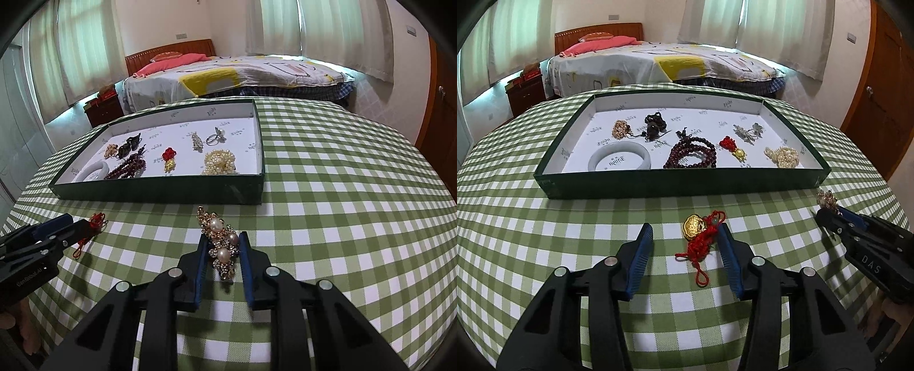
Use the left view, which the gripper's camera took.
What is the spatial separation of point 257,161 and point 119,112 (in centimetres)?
223.0

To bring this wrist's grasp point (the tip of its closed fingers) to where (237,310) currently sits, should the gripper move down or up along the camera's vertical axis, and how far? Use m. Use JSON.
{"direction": "down", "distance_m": 0.038}

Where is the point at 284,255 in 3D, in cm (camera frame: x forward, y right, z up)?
(11.9, 4.6, -4.4)

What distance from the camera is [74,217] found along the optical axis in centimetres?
17.3

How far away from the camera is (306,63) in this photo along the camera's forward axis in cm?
94.0

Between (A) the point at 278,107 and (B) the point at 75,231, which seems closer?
(B) the point at 75,231

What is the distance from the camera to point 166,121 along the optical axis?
0.313m

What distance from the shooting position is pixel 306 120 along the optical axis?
0.279 metres

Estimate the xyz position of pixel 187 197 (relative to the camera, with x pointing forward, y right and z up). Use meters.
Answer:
(0.158, -0.032, -0.001)

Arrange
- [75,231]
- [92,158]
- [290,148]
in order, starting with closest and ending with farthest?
[75,231], [290,148], [92,158]

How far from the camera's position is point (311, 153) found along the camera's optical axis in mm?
203

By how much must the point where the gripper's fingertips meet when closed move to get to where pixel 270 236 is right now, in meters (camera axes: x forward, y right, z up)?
(0.003, 0.036, 0.004)

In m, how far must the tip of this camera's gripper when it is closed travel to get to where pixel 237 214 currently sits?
0.033

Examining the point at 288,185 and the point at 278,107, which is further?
the point at 278,107

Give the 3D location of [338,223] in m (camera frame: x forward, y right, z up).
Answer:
(0.129, 0.103, -0.025)

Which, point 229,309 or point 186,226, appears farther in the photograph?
point 186,226

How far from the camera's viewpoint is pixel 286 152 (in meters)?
0.209

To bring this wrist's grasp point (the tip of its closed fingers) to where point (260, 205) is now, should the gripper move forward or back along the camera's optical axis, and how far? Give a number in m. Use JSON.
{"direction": "forward", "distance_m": 0.026}

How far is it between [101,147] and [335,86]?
4.435ft

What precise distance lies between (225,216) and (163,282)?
0.300ft

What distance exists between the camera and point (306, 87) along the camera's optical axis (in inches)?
28.48

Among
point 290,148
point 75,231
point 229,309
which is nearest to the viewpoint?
point 229,309

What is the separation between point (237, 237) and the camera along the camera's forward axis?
12.0 centimetres

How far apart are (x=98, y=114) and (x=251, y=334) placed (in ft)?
7.706

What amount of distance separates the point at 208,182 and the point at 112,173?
159mm

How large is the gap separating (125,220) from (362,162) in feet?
1.001

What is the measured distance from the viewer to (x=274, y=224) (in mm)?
139
